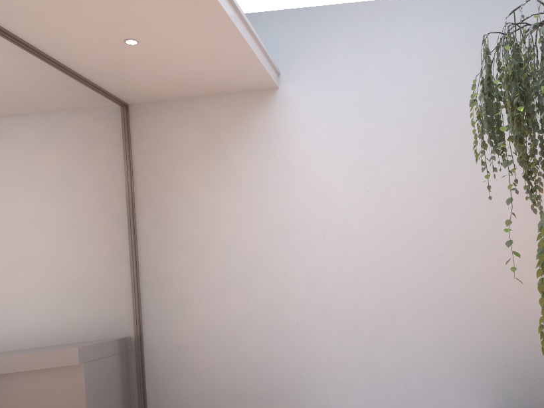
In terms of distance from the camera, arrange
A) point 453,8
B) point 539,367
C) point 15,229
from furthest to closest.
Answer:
point 453,8 → point 539,367 → point 15,229

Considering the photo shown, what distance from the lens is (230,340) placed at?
421 cm

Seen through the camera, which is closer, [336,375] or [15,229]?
[15,229]

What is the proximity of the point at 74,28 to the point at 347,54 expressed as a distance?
1.80m

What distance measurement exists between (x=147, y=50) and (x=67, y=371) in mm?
1892

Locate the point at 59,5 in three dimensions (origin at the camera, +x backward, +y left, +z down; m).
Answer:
(-3.15, 1.01, -0.96)

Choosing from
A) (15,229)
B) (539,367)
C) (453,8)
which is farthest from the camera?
(453,8)

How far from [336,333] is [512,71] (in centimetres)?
263

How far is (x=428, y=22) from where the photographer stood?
4168 mm

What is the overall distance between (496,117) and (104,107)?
115 inches

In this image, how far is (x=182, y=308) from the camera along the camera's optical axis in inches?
170

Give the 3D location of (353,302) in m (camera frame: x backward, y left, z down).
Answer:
(-4.03, -0.58, 0.71)

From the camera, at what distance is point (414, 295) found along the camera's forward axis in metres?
3.93

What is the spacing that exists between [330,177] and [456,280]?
3.99 feet

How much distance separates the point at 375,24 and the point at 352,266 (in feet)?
6.04

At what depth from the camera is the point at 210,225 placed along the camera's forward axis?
14.3ft

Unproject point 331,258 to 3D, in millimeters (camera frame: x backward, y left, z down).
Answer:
(-4111, -432, 394)

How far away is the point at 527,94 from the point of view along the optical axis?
183 centimetres

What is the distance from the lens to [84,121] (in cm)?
403

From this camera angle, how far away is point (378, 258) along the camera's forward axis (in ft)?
13.2

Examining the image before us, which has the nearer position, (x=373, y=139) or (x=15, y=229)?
(x=15, y=229)

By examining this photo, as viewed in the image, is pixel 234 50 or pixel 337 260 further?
pixel 337 260

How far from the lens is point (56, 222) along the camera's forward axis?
360cm
